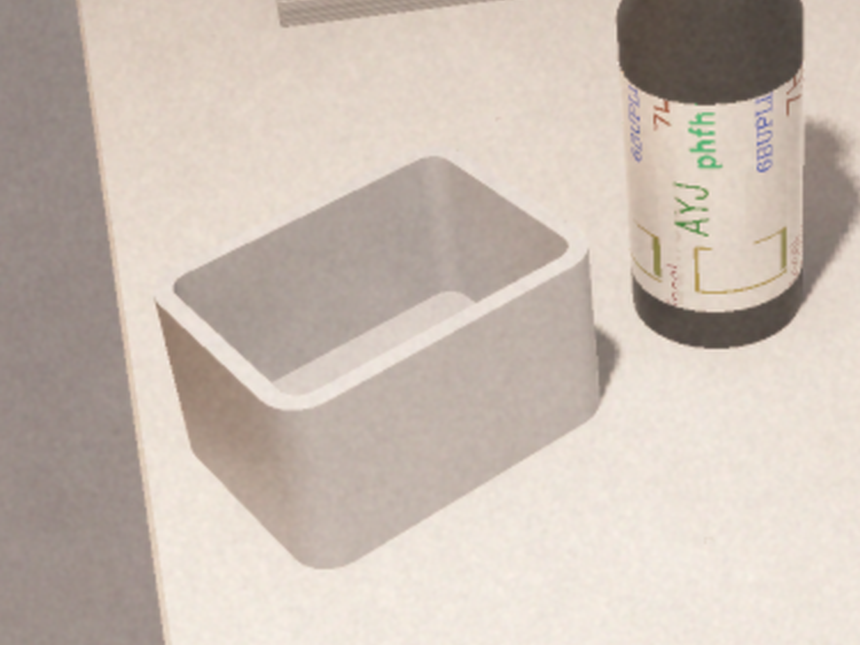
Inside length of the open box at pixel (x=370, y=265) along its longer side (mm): 98
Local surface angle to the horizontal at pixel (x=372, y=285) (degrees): 90
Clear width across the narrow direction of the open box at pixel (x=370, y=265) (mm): 71
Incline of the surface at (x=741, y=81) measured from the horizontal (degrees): 90
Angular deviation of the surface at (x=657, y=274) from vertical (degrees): 0
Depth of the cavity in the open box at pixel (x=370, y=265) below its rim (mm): 54
